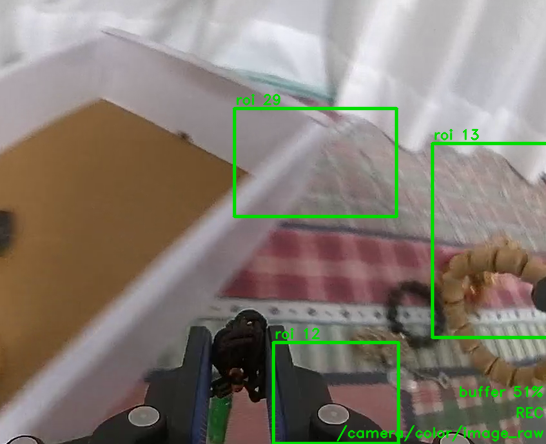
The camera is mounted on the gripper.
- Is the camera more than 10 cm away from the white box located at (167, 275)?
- Yes.
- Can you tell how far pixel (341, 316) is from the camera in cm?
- 34 cm.
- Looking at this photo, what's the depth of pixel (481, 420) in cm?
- 29 cm.
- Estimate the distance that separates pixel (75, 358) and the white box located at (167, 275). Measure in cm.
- 7 cm.
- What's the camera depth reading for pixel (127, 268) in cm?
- 31 cm.
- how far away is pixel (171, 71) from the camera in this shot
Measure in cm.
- 41 cm.
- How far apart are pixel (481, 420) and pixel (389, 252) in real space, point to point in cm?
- 20 cm.
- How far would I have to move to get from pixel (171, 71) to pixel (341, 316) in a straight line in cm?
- 31 cm.
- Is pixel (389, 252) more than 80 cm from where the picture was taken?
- No.
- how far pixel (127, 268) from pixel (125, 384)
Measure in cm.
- 11 cm.
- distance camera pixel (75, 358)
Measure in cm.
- 16 cm.
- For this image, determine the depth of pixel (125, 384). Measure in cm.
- 23 cm.
